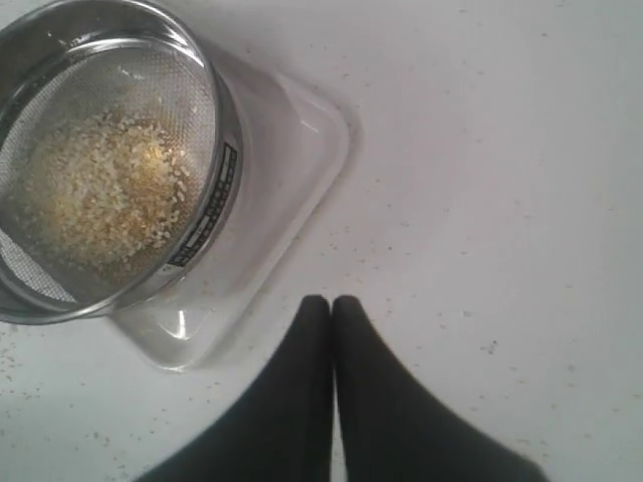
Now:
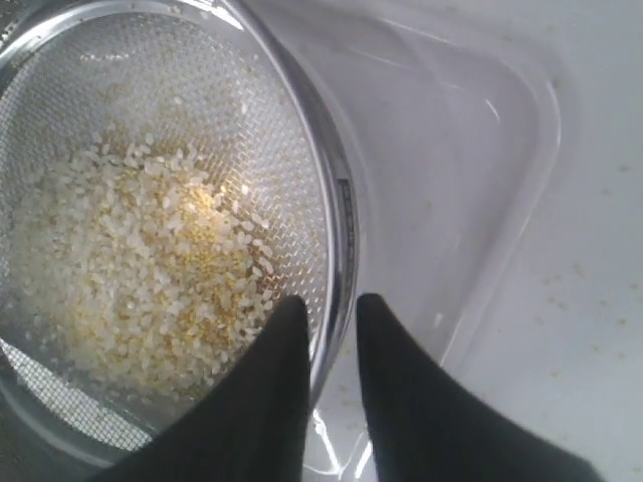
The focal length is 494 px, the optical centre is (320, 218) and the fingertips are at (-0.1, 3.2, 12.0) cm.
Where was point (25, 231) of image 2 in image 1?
[41, 153]
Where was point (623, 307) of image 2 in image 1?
[364, 253]
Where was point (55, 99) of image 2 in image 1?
[88, 85]
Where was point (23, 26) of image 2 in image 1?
[86, 41]
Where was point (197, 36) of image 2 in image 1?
[181, 69]
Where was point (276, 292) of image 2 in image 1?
[182, 212]
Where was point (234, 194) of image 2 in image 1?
[175, 154]
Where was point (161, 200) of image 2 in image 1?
[131, 148]
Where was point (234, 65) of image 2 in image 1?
[197, 88]
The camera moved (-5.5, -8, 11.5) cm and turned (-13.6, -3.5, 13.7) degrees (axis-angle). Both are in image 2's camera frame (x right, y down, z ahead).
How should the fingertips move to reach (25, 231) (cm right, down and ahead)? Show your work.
In image 1: (41, 153)
Lens distortion: small
Without the rotation = (41, 153) rotated by (13.6, 3.5, -13.7) degrees = (47, 100)
Shift in y = 100 − 231 = -131 px
Pixels from centre = 100 − 218 = -118 px
Depth = (focal length × move down − pixels from centre × move ahead) / shift = (494 × (-8) − (-118) × 11.5) / (-131) = (-3952 − (-1357)) / (-131) = -2595 / (-131) = 19.8 cm
Right of the camera = (x − centre x) × depth / focal length = (25 − 320) × 19.8 / 494 = -11.8 cm
Down from the camera = (y − centre y) × depth / focal length = (231 − 218) × 19.8 / 494 = 0.5 cm
From the fingertips = (right, down, depth) − fingertips = (-11.8, 0.5, 19.8) − (-0.1, 3.2, 12.0) = (-11.7, -2.7, 7.8) cm
Between the fingers? no
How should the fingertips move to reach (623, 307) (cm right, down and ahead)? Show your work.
In image 1: (364, 253)
Lens distortion: small
Without the rotation = (364, 253) rotated by (13.6, 3.5, -13.7) degrees = (388, 120)
Shift in x = 388 − 623 = -235 px
Pixels from centre = 388 − 320 = 68 px
Depth = (focal length × move right − pixels from centre × move ahead) / shift = (494 × (-5.5) − 68 × 11.5) / (-235) = (-2717 − 782) / (-235) = -3499 / (-235) = 14.9 cm
Right of the camera = (x − centre x) × depth / focal length = (623 − 320) × 14.9 / 494 = 9.1 cm
Down from the camera = (y − centre y) × depth / focal length = (307 − 218) × 14.9 / 494 = 2.7 cm
From the fingertips = (right, down, depth) − fingertips = (9.1, 2.7, 14.9) − (-0.1, 3.2, 12.0) = (9.2, -0.5, 2.9) cm
Between the fingers? no
